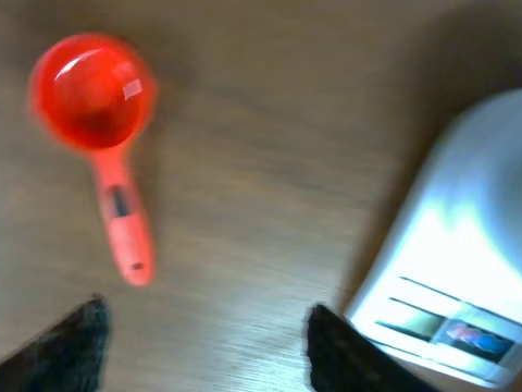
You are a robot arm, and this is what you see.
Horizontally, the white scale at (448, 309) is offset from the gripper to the right.
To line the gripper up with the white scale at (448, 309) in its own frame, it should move 17.7 centimetres to the right and 11.9 centimetres down.
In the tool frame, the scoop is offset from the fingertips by 6.9 centimetres to the left, 3.9 centimetres up and 14.1 centimetres forward.
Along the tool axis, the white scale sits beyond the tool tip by 12.8 centimetres.
